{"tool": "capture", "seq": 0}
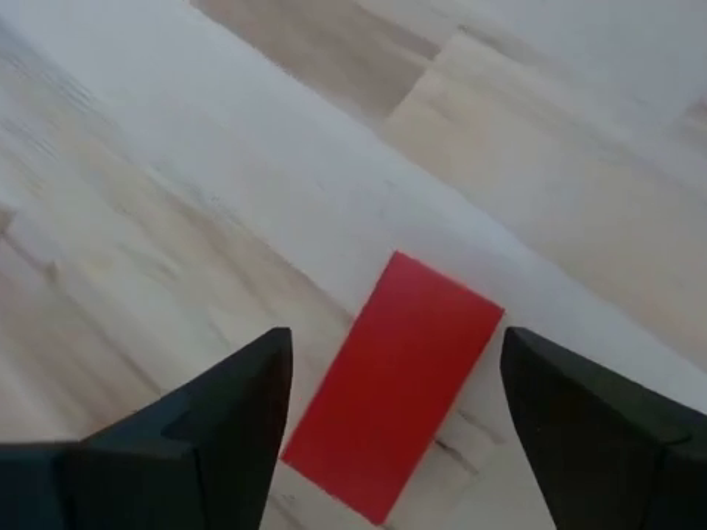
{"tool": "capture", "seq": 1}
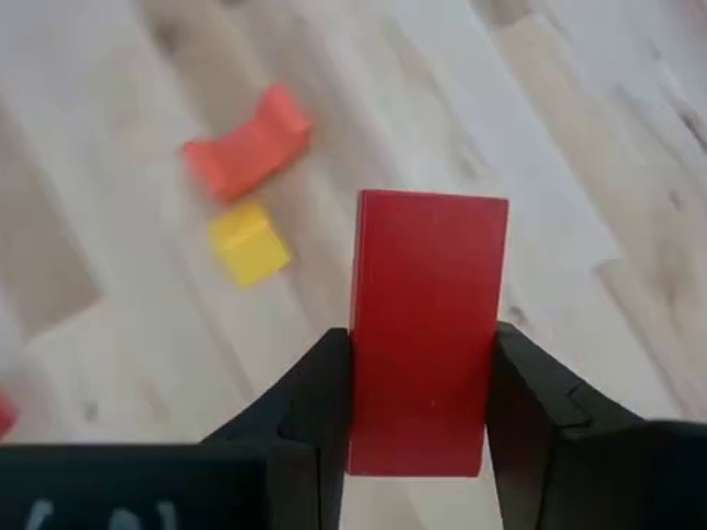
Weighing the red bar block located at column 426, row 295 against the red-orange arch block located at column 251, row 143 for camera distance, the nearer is the red bar block.
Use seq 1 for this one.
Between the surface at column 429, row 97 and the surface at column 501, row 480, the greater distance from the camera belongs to the surface at column 429, row 97.
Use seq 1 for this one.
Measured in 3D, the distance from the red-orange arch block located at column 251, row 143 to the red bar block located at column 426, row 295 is 18.7 cm.
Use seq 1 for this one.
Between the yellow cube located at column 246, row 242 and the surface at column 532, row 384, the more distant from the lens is the yellow cube located at column 246, row 242.
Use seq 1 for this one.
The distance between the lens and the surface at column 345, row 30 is 27.5 cm.
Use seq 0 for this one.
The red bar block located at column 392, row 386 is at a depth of 11.4 cm.
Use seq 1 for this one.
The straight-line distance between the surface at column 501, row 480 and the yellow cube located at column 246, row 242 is 19.9 cm.
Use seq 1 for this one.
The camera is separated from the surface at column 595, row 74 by 28.4 cm.
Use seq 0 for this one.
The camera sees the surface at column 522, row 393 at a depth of 9.4 cm.
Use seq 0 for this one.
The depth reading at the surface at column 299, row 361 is 13.1 cm.
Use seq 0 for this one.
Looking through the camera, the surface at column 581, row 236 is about 11.9 cm away.
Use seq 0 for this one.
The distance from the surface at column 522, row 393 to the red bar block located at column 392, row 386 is 3.1 cm.
